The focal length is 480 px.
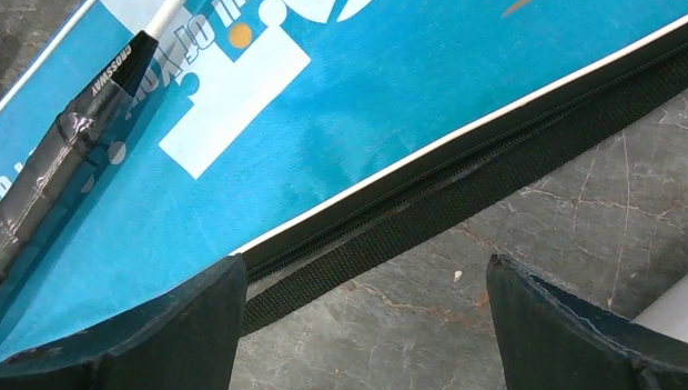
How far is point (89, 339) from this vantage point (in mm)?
85

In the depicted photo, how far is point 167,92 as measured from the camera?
23.9cm

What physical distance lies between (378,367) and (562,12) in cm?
18.6

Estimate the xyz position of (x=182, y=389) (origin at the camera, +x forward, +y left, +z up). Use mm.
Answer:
(99, 33, -40)

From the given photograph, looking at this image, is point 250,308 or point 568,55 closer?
point 568,55

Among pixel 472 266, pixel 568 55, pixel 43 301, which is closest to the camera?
pixel 568 55

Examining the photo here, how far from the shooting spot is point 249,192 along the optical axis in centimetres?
23.6

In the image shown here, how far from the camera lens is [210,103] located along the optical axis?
23.6 centimetres

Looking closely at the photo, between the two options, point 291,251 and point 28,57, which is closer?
point 291,251

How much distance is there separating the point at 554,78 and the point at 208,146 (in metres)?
0.16

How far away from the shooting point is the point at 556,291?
4.19 inches

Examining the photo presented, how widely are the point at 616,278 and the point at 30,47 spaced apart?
1.062ft

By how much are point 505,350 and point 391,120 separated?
125 mm

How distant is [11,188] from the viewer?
234 millimetres

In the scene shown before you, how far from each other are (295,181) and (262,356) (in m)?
0.09

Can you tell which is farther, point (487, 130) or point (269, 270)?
point (269, 270)

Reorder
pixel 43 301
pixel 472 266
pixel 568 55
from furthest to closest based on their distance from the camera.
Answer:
1. pixel 43 301
2. pixel 472 266
3. pixel 568 55

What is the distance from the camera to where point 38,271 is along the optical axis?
0.25 m

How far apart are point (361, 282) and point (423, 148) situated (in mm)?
74

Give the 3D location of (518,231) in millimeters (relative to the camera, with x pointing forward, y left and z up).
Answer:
(225, -84, -18)

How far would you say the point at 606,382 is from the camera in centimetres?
7.1

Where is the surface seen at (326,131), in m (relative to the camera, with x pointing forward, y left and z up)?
(0.228, 0.008, 0.030)

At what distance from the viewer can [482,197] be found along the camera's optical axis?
0.741 feet
